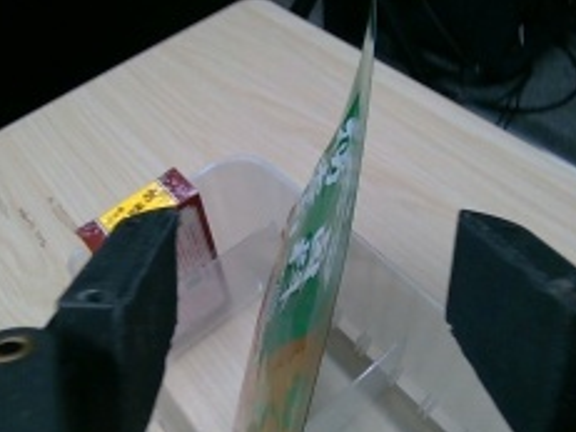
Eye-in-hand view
Query: Which object lies further away from the lens, the spot at column 504, row 183 or the spot at column 524, row 303?
Result: The spot at column 504, row 183.
Query: Tell me how far into the scene the spot at column 440, row 3 sits, measured from the camera. (in centimetres)
Result: 136.1 centimeters.
Query: Distance, the spot at column 504, row 183 to the spot at column 524, row 303? (in centimetres)
Result: 36.1 centimeters.
Query: Camera distance of the spot at column 564, row 430? (in centimetres)
Result: 7.4 centimeters.
